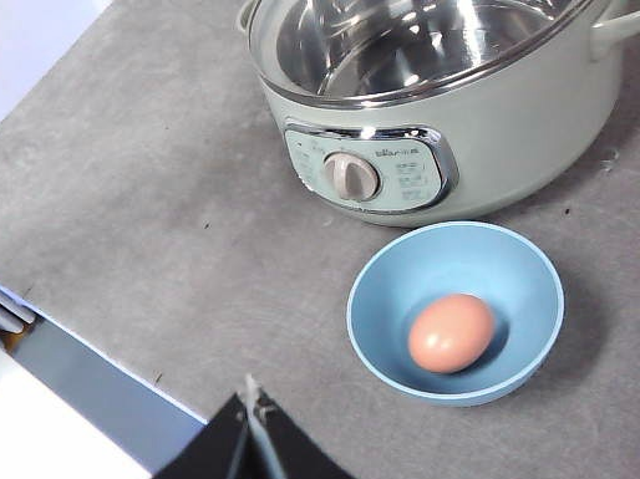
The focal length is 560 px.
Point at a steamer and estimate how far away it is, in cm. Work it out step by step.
Location: (541, 163)
Edge pixels: (272, 114), (609, 114)
Apparent span = 609 − 272 = 337 px
Actual span ≈ 22.4 cm
Distance = focal length × actual span ÷ apparent span = 560 × 22.4 ÷ 337 = 37.2 cm
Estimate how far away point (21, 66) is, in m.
1.407
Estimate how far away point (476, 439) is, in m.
0.340
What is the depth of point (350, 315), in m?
0.357
